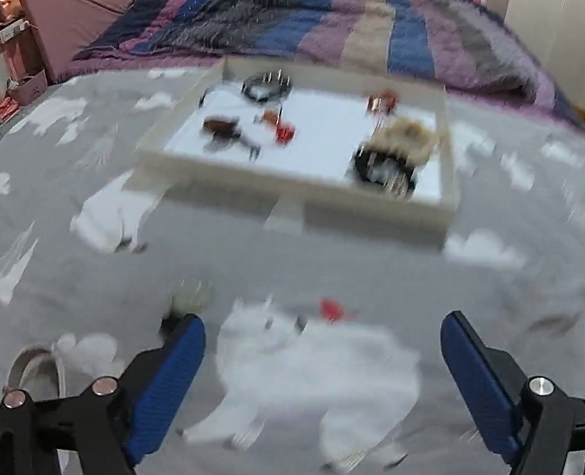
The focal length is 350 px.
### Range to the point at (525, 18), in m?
1.567 m

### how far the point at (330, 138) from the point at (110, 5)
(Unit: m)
1.790 m

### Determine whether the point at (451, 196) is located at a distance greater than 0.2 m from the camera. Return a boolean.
true

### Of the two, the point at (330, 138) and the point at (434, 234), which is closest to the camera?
the point at (434, 234)

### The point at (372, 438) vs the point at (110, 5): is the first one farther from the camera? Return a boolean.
false

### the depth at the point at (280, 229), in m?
0.310 m

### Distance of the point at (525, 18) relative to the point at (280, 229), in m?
2.420 m

